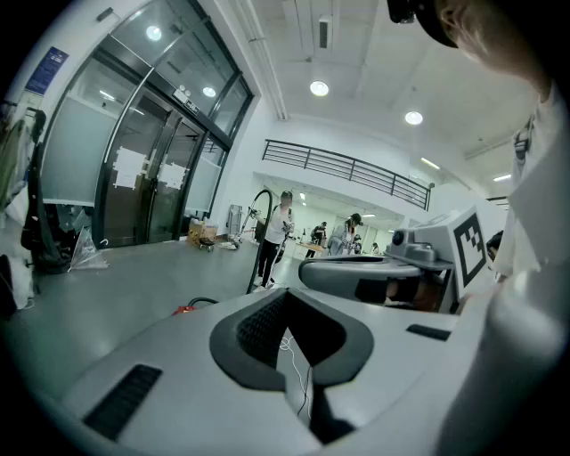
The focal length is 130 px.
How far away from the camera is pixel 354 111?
8.395 ft

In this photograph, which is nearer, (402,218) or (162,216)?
(162,216)

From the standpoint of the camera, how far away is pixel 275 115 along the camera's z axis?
335.6 cm

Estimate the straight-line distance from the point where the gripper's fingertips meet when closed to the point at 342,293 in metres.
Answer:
0.061

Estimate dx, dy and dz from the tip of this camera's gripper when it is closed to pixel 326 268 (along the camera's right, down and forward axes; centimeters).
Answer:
(3.7, -0.9, 3.1)

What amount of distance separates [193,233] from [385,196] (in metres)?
4.791

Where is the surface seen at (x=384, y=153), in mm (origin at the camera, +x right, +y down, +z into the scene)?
(2795, -2116, 3002)

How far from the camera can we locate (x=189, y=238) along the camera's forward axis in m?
2.483

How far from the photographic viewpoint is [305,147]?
11.028 feet

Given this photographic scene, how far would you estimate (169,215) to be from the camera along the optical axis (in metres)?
2.108

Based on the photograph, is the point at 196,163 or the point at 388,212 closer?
the point at 196,163

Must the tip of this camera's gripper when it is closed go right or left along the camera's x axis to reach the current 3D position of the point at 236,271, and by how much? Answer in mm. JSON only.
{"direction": "left", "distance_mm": 850}

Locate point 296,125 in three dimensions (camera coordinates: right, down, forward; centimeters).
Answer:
(31.6, -301.6, 334.9)

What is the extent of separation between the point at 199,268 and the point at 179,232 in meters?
1.060

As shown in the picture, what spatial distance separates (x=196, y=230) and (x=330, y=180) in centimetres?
343.6

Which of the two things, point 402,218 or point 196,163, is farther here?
point 402,218

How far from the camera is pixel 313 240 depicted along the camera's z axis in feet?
15.313

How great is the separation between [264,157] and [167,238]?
10.541 ft

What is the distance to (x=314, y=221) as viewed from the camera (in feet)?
17.215

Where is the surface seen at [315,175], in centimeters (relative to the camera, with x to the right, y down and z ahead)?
(82.2, -144.5, 344.1)

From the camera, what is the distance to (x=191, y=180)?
7.306 feet

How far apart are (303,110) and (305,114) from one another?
126mm

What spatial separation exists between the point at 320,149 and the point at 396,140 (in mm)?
2303

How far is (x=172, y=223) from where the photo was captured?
2198 mm

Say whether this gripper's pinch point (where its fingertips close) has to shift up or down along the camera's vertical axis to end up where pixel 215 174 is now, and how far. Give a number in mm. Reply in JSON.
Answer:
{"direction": "up", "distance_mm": 1293}
